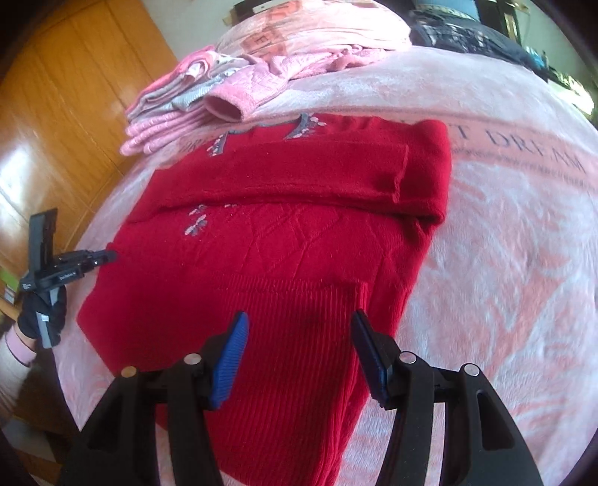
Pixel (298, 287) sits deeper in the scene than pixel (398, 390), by ten centimetres.
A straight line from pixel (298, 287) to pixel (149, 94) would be seventy-three centimetres long.
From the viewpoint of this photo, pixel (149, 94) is forty-five centimetres away.
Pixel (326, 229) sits eighteen centimetres from the camera.
